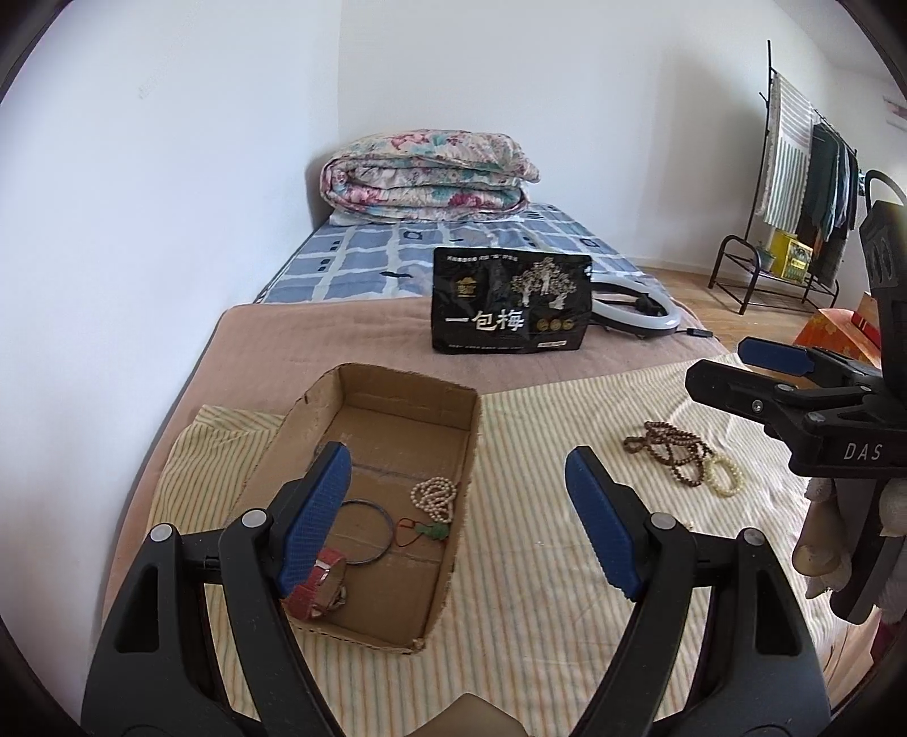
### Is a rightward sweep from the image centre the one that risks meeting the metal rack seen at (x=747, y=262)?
yes

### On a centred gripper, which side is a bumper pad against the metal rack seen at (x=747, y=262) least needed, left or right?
left

